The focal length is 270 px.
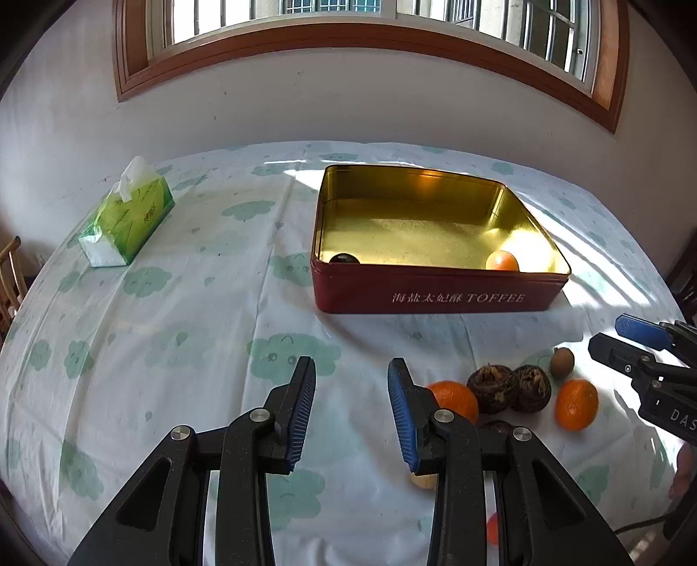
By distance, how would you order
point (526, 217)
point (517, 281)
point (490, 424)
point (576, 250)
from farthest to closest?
point (576, 250), point (526, 217), point (517, 281), point (490, 424)

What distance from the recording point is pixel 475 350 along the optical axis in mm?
190

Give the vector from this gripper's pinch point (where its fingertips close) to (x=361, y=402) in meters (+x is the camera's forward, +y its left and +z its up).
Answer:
(0.034, -0.008, -0.035)

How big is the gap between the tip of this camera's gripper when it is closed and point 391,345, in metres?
0.070

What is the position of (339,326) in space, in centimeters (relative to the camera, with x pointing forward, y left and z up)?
(20.2, 0.8, -2.4)

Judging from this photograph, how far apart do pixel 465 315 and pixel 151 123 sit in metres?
0.881

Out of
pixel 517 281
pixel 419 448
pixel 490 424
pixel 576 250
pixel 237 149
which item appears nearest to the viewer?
pixel 419 448

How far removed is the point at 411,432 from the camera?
7.2 centimetres

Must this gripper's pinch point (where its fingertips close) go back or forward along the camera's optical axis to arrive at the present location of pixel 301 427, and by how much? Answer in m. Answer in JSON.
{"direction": "back", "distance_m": 0.051}

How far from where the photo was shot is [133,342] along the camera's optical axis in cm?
17.9

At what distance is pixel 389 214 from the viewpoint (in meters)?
0.304

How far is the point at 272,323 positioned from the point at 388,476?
13.9 centimetres

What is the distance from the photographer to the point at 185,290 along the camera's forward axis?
0.221 meters

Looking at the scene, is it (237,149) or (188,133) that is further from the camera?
(188,133)

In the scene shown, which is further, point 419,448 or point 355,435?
point 355,435

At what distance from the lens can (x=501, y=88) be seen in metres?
0.444

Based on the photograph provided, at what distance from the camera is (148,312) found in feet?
0.662

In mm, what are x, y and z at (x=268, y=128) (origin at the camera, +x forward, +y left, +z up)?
(555, 206, 416)

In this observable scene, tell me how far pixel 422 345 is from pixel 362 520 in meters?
0.130

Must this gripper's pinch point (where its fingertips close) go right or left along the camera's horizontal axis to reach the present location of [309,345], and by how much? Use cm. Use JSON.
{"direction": "left", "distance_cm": 2.9}

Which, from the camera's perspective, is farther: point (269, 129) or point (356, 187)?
point (269, 129)

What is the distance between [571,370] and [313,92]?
0.688 m

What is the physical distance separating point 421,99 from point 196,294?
0.628 metres

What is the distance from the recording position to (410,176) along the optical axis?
11.58 inches

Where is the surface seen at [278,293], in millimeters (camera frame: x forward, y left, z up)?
(222, 61, 1)

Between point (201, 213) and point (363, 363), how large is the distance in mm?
289

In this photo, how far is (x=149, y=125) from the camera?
0.488m
